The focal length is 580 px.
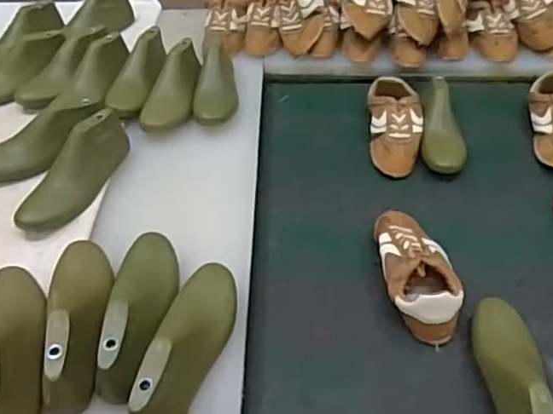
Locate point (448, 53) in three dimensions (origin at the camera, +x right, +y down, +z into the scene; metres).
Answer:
(0.338, -0.303, 1.147)

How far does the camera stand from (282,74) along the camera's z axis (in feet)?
3.80

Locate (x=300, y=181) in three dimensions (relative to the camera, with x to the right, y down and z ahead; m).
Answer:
(0.040, -0.042, 0.967)

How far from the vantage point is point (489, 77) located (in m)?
1.17

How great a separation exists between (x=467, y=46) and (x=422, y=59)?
104 millimetres

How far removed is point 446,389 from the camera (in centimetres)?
70.1

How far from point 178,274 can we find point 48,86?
528mm

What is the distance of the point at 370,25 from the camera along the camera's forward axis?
113.6cm

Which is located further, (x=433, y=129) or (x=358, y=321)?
(x=433, y=129)

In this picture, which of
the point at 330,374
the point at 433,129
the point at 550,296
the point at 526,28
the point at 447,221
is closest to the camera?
the point at 330,374

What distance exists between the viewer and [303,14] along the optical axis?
1.17m

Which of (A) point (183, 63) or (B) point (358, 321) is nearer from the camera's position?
(B) point (358, 321)

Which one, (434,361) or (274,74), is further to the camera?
(274,74)

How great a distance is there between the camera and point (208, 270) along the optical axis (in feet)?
2.40

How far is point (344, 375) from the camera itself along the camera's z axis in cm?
71.3

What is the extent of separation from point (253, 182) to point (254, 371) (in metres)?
0.34

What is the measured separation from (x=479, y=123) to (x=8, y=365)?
2.877 feet

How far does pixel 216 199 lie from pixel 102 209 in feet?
0.56

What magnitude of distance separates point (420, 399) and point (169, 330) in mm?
307

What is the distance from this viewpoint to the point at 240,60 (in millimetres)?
1159

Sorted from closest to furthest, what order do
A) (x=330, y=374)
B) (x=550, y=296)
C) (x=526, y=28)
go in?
1. (x=330, y=374)
2. (x=550, y=296)
3. (x=526, y=28)

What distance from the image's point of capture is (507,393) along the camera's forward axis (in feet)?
2.13

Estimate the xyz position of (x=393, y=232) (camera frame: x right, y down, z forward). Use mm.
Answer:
(165, 37, 820)
